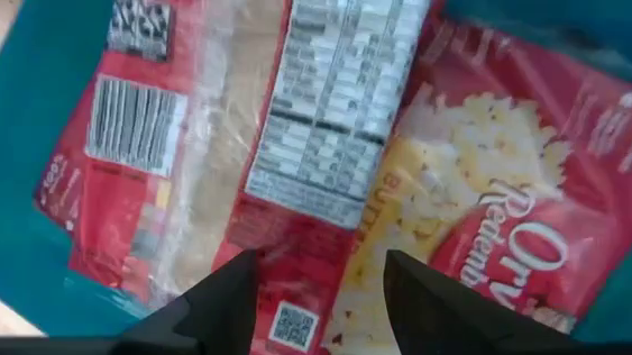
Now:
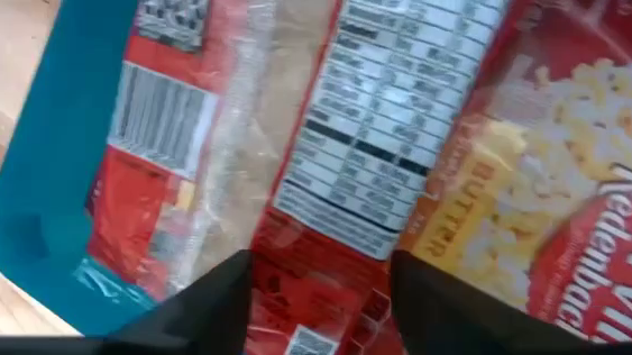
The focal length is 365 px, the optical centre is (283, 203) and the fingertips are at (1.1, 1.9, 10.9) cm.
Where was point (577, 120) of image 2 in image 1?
[465, 141]
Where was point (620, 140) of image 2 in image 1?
[497, 160]
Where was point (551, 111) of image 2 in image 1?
[447, 133]
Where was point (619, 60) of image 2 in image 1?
[497, 94]
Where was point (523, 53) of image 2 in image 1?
[426, 81]
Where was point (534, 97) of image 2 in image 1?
[434, 119]
